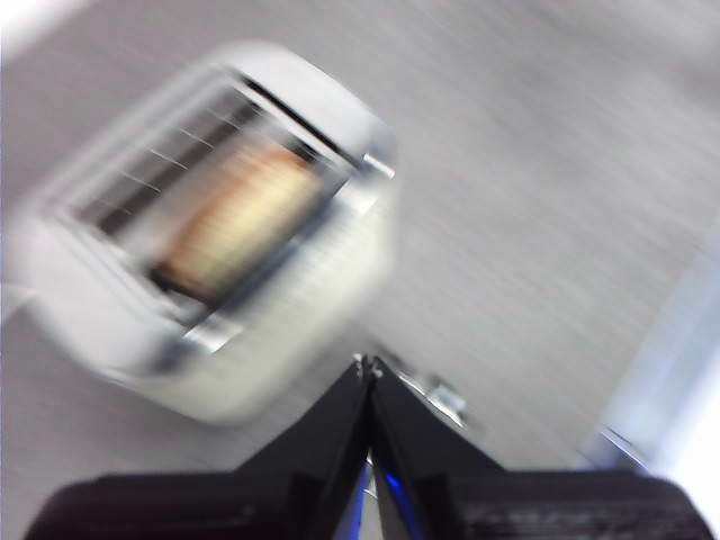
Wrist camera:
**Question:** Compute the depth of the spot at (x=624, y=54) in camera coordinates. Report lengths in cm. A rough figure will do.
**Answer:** 64 cm

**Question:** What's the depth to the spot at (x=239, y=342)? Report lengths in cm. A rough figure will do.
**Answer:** 31 cm

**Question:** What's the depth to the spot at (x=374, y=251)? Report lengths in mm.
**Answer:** 396 mm

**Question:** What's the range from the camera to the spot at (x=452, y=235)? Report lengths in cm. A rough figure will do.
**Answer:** 53 cm

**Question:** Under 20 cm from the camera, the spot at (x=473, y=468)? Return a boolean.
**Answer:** true

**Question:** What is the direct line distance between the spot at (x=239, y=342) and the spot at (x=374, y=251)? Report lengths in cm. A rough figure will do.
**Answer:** 13 cm

